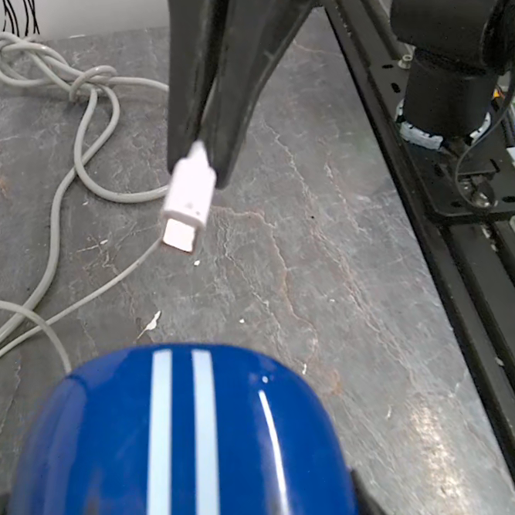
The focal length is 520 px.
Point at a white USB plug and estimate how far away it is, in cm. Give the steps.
Pixel: (193, 177)
Opposite edges: (175, 248), (203, 144)
Apparent size = sqrt((203 - 175)^2 + (248 - 144)^2) = 108 px
Actual size: about 2.6 cm
Distance from the camera = focal length * actual size / apparent size = 520 * 2.6 / 108 = 12.5 cm
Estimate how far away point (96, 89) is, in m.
0.520
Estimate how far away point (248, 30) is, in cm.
11.8
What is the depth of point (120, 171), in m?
0.458
